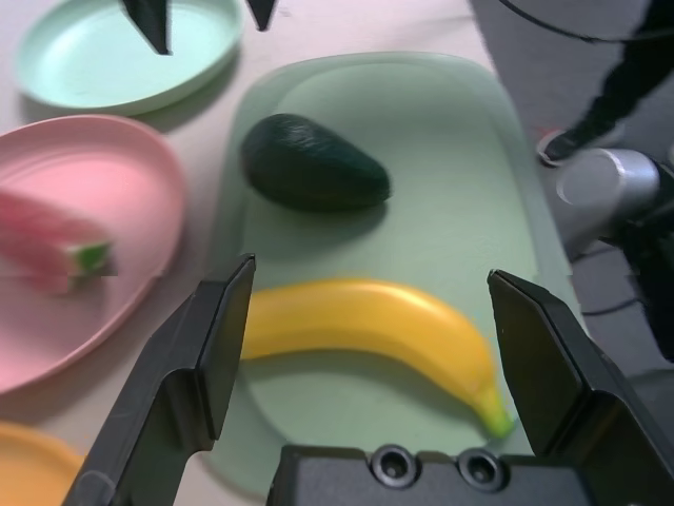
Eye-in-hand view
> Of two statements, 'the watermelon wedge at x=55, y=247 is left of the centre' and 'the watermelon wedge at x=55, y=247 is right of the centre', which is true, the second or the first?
the first
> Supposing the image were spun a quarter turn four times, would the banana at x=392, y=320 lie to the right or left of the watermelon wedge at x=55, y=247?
right
